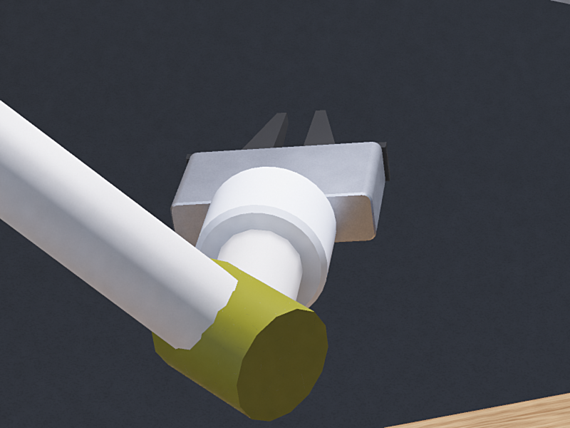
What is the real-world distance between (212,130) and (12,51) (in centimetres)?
53.1

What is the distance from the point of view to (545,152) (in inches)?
131.79

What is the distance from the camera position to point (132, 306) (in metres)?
0.87

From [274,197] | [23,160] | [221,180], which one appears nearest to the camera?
[23,160]

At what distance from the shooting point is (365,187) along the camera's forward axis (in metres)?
0.99

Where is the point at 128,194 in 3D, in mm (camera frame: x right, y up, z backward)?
(-262, 33, -3076)

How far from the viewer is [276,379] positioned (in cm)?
87.2

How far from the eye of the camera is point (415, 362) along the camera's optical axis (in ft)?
8.63

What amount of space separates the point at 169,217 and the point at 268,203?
6.795ft

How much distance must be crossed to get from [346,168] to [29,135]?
8.49 inches

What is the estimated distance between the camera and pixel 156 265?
0.86m

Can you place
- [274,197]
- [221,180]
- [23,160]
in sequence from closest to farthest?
[23,160]
[274,197]
[221,180]

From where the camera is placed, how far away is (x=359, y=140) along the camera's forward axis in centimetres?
334.4

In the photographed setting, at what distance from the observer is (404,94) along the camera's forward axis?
11.680 ft

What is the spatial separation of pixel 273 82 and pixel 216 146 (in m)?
0.34

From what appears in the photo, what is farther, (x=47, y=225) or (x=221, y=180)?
(x=221, y=180)

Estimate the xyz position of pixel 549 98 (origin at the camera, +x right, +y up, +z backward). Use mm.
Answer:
(517, 226, -3591)

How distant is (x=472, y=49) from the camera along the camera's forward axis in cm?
381.0

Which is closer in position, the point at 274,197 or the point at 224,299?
the point at 224,299

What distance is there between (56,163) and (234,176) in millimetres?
146

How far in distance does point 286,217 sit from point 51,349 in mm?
1703

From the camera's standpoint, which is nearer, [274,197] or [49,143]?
[49,143]

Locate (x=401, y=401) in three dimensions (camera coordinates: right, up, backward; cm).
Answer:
(16.0, -25.8, -253.2)
